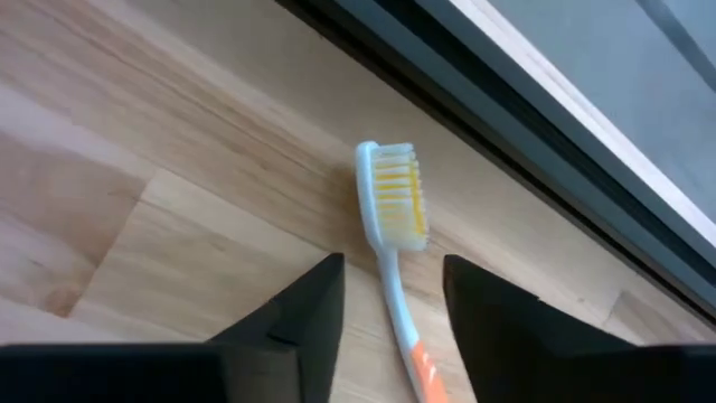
- Hit the black frame rail seen at 470,90 from its right side, as seen in the image: would it move toward the picture's middle? Return JSON.
- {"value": "yes"}
- Which side of the black frame rail seen at 470,90 do I nudge, left or right, so it ends up farther from the middle of the image? Return JSON.
- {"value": "left"}
